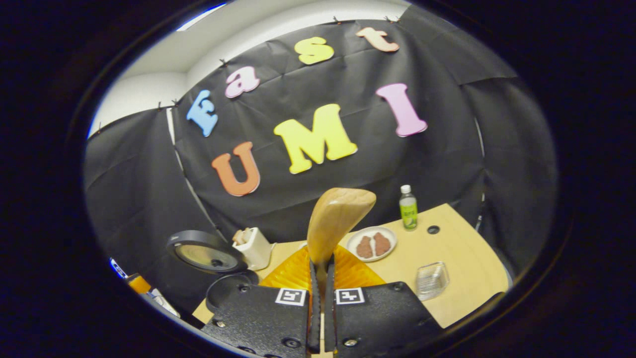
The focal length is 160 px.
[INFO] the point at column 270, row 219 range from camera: 85.7 centimetres
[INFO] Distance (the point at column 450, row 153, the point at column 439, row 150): 8.1 centimetres
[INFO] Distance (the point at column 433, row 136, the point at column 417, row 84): 33.2 centimetres
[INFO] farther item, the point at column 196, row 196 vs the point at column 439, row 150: The point at column 196, row 196
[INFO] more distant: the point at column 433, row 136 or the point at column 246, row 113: The point at column 246, row 113
